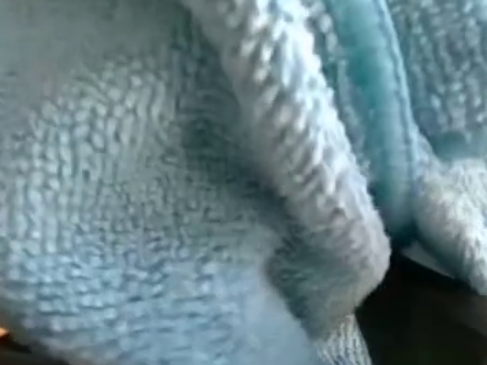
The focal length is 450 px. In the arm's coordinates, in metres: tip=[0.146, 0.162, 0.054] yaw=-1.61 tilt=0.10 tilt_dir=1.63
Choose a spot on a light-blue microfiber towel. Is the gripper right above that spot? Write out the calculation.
Light-blue microfiber towel: pixel (188, 116)
Spot straight below the gripper: (265, 256)
Error right in the image ≈ -0.015 m
Error up in the image ≈ 0.038 m
Image right, in the arm's axes = (cos(yaw), sin(yaw)) = (cos(-1.61), sin(-1.61)) = (-0.039, -0.999)
Image up, in the arm's axes = (-sin(yaw), cos(yaw)) = (0.999, -0.039)
Move = error right · image right + error up · image up = -0.015 · (-0.039, -0.999) + 0.038 · (0.999, -0.039) = (0.039, 0.014) m
New position = tip + move = (0.146, 0.162) + (0.039, 0.014) = (0.185, 0.176) m
Length of the move = √(0.039² + 0.014²) = 0.041 m
Lined up (within 0.02 m)? 0.041 ≥ 0.02, so no
